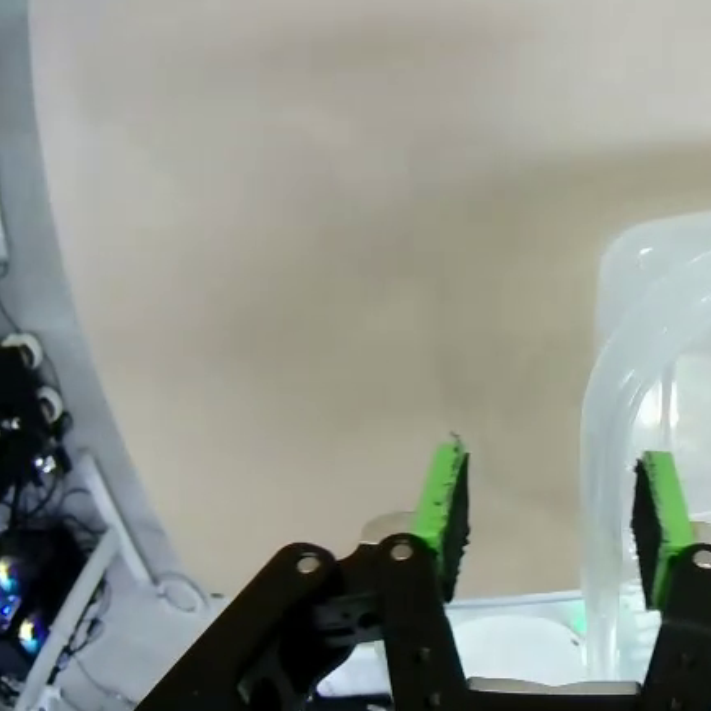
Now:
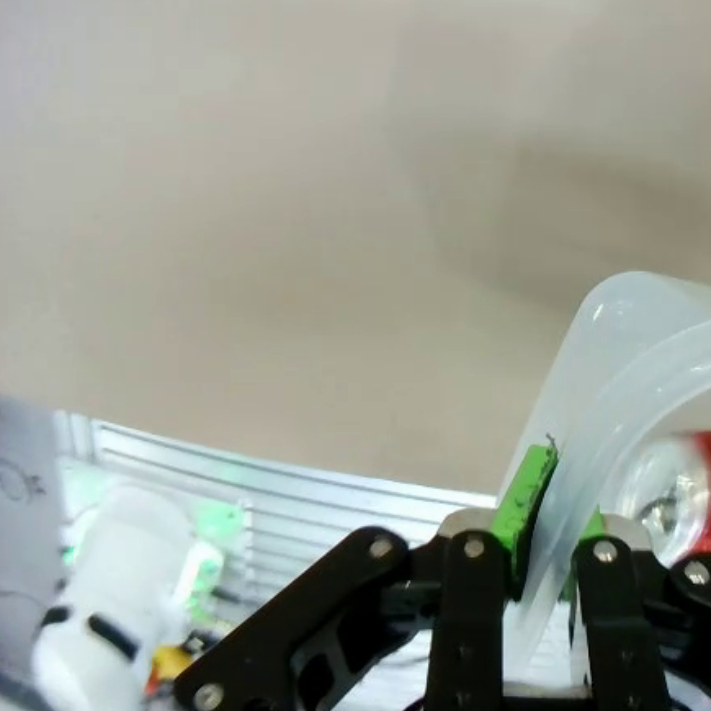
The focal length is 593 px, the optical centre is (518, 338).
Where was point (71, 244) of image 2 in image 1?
[550, 346]
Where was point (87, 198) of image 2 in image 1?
[588, 259]
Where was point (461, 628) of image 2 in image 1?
on the gripper
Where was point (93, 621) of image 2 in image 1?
out of view
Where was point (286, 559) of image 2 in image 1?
hidden
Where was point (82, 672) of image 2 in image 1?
out of view
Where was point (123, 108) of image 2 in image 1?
[660, 86]
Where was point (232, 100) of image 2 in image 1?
out of view
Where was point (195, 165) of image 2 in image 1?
out of view
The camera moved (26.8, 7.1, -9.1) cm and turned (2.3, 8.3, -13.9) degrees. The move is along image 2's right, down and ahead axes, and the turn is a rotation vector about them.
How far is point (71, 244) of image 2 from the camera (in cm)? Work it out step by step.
In image 1: (550, 346)
Lens distortion: too large to triangulate
Estimated depth: about 30.3 cm
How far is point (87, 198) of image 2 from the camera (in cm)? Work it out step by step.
In image 1: (588, 259)
Lens distortion: too large to triangulate
Estimated depth: about 29.3 cm
